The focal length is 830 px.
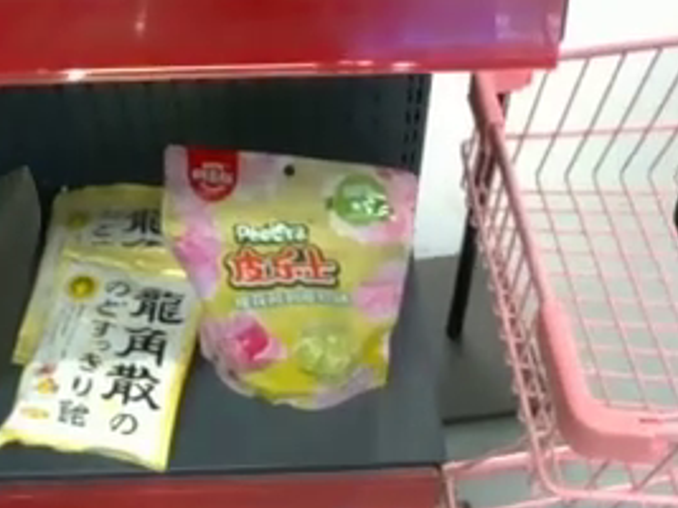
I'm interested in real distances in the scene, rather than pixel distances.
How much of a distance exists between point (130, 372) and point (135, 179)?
0.679 ft

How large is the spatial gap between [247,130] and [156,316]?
18.5cm

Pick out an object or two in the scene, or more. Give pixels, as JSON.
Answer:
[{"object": "cart", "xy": [628, 278]}]

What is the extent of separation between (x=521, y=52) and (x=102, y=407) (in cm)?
42.6

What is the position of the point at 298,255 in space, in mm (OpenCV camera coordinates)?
(-27, 2, 555)

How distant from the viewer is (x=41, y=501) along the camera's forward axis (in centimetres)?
60.0

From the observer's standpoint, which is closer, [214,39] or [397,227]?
[214,39]

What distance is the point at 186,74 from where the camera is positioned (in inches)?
12.14

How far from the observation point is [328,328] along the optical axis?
588 millimetres

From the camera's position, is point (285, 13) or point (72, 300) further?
point (72, 300)

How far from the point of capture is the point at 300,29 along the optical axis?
0.30m

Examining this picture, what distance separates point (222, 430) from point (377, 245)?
0.20 m

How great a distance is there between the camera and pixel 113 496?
60.1 centimetres

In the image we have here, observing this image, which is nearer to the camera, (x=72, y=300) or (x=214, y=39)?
(x=214, y=39)

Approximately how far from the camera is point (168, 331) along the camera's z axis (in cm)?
65.1

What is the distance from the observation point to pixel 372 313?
1.902 ft

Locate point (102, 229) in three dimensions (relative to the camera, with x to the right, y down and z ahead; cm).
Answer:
(-20.6, -2.0, 71.8)

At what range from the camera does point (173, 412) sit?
620 mm
